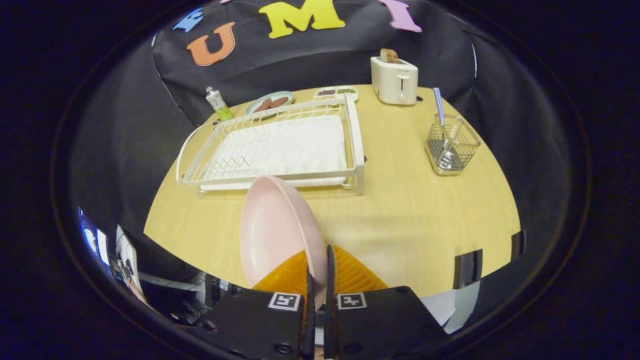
<question>What depth does the camera see the small round dish @ (270,102) at? Answer in inches.</question>
<answer>23.3</answer>
<question>What's the front-to-back distance from the light wooden table @ (411,220) to the cream toaster @ (394,79), relative to the camera? Answer in inches.</question>
<answer>4.7</answer>
<question>Depth of the white dish rack @ (276,148) from the viewer? Answer in inches.</question>
<answer>15.5</answer>
<question>Between pixel (365,69) and pixel (421,159), what's closest to the camera?</question>
<answer>pixel (421,159)</answer>
<question>i need the depth for the compartment tray @ (336,92)
Answer in inches.</question>
<answer>21.4</answer>
<question>Compute the depth of the blue-and-white striped spoon handle @ (438,105) in camera coordinates. Answer in inches.</question>
<answer>9.2</answer>
